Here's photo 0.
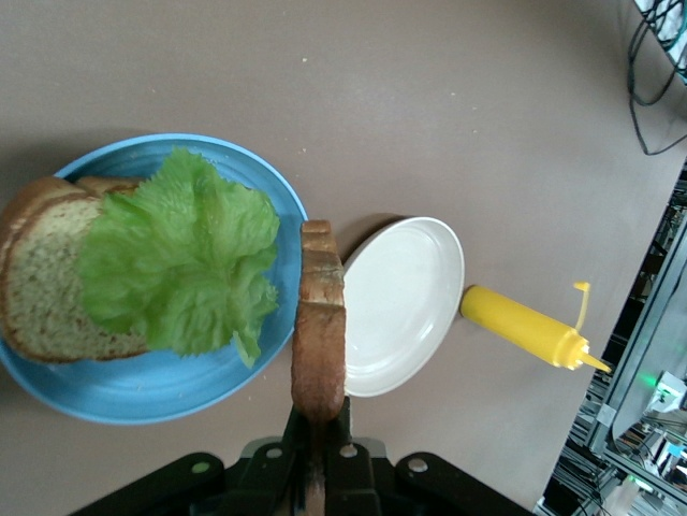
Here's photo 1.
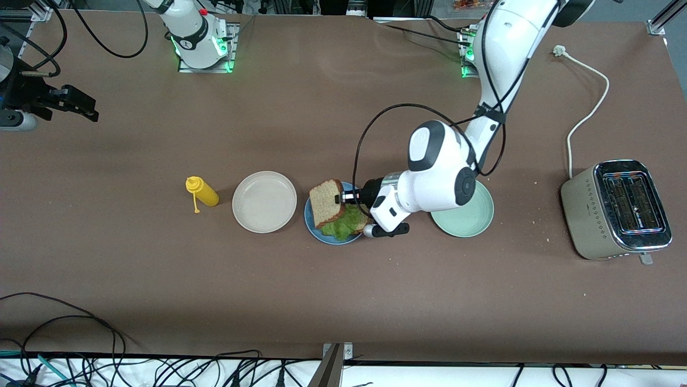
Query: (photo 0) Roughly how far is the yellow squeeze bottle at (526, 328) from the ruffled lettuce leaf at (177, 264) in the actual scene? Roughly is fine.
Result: 418 millimetres
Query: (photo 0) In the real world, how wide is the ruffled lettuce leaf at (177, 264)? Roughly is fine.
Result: 123 millimetres
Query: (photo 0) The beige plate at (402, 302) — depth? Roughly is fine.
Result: 482 millimetres
